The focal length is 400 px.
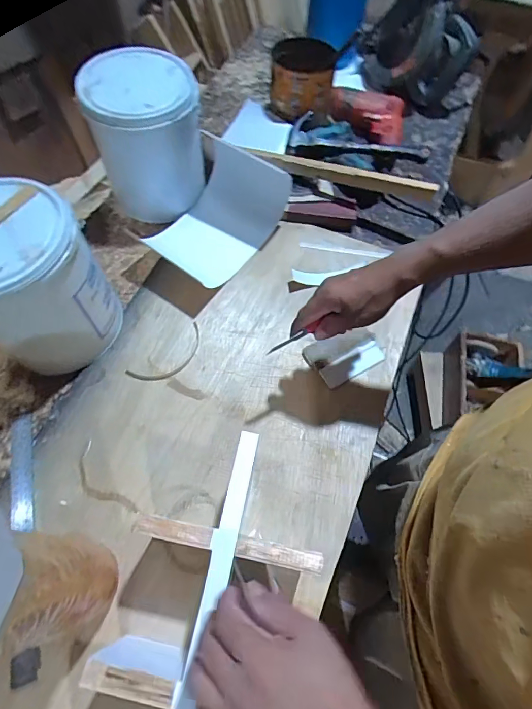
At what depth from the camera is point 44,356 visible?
0.539m

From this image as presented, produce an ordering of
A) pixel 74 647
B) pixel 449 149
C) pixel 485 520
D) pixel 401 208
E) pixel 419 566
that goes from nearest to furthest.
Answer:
1. pixel 485 520
2. pixel 419 566
3. pixel 74 647
4. pixel 401 208
5. pixel 449 149

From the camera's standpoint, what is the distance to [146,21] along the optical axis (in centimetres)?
132.6

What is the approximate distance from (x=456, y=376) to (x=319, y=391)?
712 mm

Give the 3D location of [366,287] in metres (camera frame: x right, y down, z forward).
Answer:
(0.108, -0.073, 0.425)

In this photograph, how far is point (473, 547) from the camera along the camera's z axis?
256 mm

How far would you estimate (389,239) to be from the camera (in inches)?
28.67

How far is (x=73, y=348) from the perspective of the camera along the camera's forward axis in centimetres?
54.4

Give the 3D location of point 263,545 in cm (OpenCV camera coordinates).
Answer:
(-0.3, 17.6, 36.7)

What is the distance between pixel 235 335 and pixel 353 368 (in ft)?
0.613

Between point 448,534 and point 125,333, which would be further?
point 125,333

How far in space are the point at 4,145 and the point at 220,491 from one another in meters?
1.098

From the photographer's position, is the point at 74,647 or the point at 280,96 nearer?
the point at 74,647

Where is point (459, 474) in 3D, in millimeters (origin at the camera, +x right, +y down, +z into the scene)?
(150, 93, 310)

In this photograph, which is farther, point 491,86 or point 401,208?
point 491,86

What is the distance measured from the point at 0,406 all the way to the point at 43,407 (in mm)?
60

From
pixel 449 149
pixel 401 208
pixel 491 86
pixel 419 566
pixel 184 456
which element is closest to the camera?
pixel 419 566

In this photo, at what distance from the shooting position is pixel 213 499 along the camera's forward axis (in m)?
0.508

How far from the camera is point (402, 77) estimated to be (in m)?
0.844

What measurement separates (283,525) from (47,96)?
1.217m

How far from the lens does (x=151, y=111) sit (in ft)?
1.953

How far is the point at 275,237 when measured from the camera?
722 millimetres

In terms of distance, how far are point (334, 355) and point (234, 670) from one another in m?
0.413
